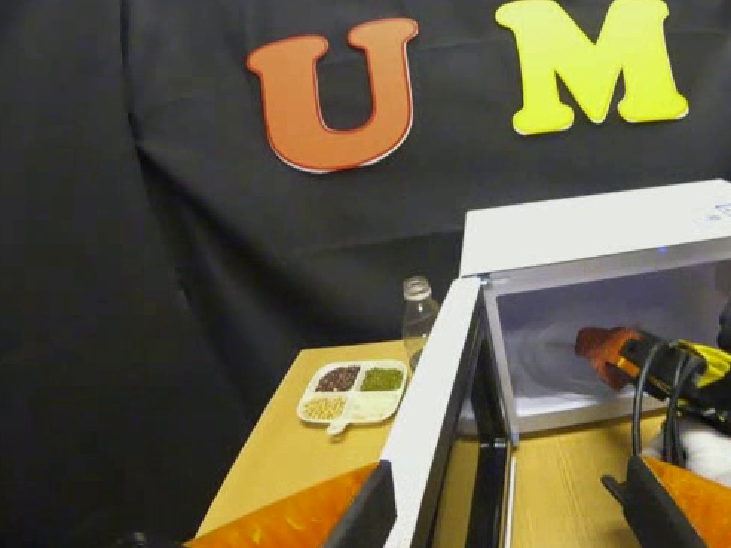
point x=338, y=113 z distance from camera - 76.7 centimeters.
distance camera to the white microwave at x=644, y=233 - 39.7 centimeters.
the small bottle at x=418, y=308 z distance from camera - 50.6 centimeters.
distance from camera to point x=602, y=67 - 68.3 centimeters.
shallower of point x=173, y=210 and point x=456, y=282 - Point x=456, y=282.
